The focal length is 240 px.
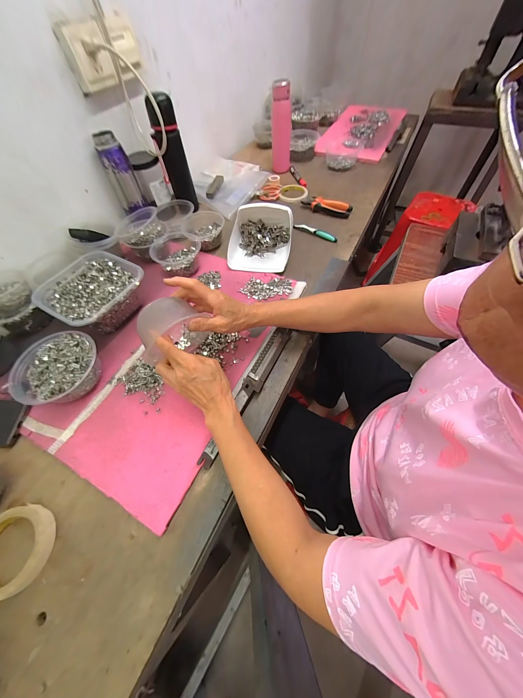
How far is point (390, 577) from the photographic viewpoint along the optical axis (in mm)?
181

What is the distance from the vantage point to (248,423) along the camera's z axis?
40.1cm

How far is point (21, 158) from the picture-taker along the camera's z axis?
0.471 meters

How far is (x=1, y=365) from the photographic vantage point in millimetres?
446

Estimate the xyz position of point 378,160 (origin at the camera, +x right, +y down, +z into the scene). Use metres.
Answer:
(0.423, -0.684, 0.861)

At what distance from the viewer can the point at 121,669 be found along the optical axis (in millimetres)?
263

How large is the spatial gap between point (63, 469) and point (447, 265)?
85.2 centimetres

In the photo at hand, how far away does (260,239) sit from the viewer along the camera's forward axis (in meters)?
0.617

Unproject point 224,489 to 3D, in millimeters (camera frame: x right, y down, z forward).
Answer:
(-56, 210, 355)

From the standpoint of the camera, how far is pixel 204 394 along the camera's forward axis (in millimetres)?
345

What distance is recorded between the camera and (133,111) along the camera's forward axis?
0.588 meters

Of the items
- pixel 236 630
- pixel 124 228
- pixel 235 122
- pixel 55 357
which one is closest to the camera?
pixel 55 357

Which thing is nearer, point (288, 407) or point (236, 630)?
point (288, 407)

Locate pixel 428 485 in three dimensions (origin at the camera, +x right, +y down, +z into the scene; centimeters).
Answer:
(15.7, 12.8, 22.2)

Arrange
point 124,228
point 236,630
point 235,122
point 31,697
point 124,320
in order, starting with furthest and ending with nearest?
point 235,122 → point 236,630 → point 124,228 → point 124,320 → point 31,697

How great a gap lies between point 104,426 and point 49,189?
536 millimetres

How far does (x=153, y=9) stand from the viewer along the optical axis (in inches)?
24.44

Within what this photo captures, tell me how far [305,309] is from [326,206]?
47.1cm

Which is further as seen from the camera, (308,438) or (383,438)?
(308,438)

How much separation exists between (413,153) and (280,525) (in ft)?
5.633

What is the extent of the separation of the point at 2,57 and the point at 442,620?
0.903m

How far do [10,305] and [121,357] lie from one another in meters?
0.231
